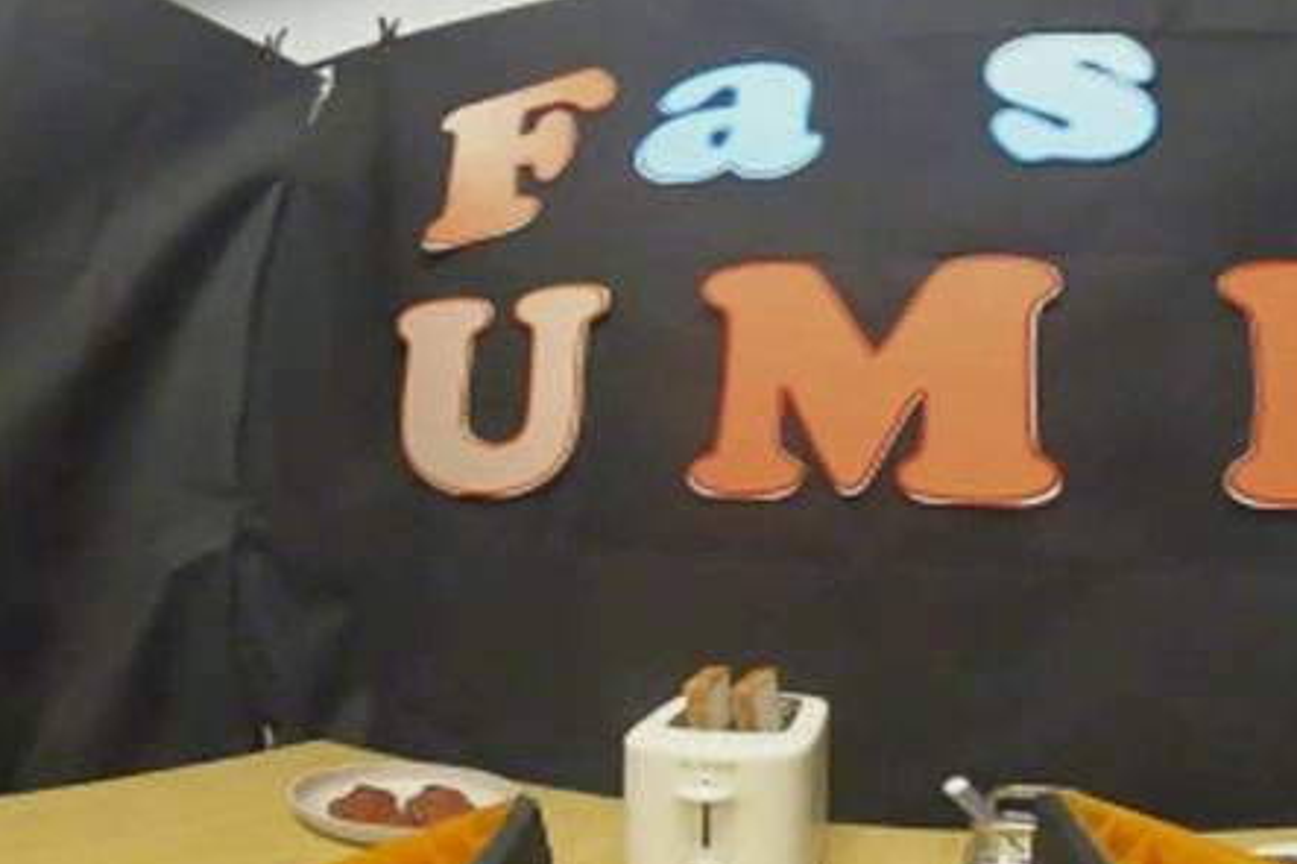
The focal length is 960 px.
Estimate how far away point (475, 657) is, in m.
1.097
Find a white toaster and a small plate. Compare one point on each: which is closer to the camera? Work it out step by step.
White toaster: at (721, 786), depth ≈ 64.0 cm
Small plate: at (396, 780), depth ≈ 90.1 cm
Compare the depths: 64.0 < 90.1
Closer to the camera: white toaster
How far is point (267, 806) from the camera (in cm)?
81.4
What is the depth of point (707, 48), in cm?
108.0
